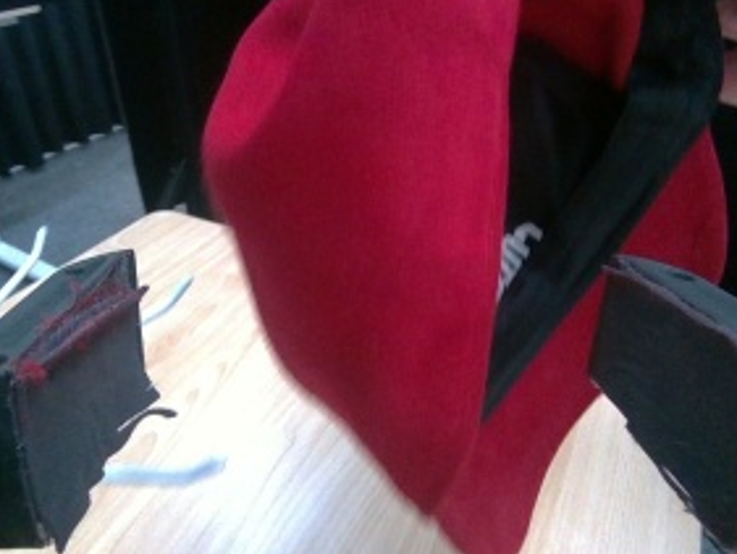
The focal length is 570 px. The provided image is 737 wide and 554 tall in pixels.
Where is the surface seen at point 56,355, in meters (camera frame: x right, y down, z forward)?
(-0.040, 0.010, 0.069)

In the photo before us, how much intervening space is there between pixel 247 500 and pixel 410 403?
0.936 ft

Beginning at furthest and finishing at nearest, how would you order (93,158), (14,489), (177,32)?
(93,158), (177,32), (14,489)

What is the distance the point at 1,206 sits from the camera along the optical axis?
1975 mm

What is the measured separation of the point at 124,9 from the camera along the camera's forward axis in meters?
1.334

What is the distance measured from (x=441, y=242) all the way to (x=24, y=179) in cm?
250.6

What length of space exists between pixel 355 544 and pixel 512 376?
0.589 feet

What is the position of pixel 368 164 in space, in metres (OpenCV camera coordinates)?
(0.000, -0.022, 0.111)

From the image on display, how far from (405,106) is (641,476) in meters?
0.377

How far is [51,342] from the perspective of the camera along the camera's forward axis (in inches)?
2.76

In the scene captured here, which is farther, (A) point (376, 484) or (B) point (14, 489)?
(A) point (376, 484)

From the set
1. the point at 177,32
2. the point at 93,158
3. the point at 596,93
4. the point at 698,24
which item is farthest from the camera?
the point at 93,158

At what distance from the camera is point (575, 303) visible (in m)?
0.231

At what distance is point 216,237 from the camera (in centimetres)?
64.6

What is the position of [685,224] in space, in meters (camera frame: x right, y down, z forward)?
(0.122, -0.020, 0.231)

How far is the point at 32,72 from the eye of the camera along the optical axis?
2089mm

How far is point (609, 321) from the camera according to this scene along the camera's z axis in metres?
0.101

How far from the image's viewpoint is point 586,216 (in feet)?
0.726

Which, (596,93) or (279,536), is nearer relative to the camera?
(596,93)

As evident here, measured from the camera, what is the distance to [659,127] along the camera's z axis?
201 mm

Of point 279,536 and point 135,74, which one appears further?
point 135,74

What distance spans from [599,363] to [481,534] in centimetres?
15.8
